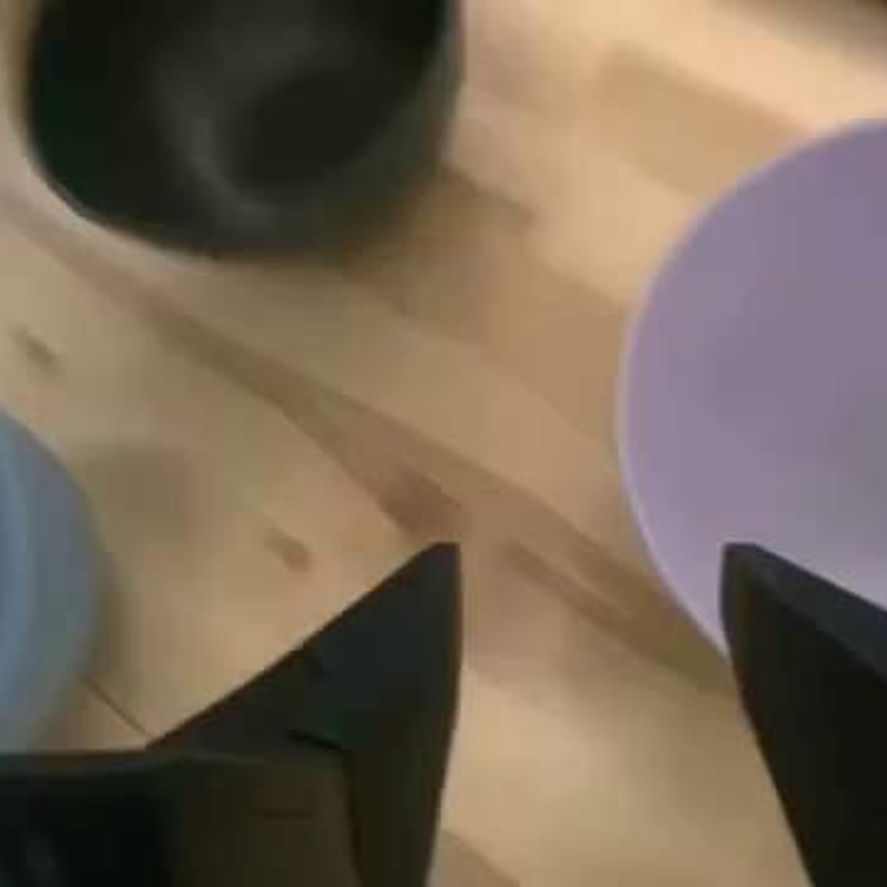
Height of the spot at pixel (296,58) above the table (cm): 1.6
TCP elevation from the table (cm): 15.1
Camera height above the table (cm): 26.2
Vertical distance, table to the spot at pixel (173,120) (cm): 2.5
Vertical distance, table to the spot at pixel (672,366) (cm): 5.8
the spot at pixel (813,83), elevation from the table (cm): 0.0
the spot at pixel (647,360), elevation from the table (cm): 6.6
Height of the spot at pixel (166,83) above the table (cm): 2.9
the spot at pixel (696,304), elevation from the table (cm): 6.1
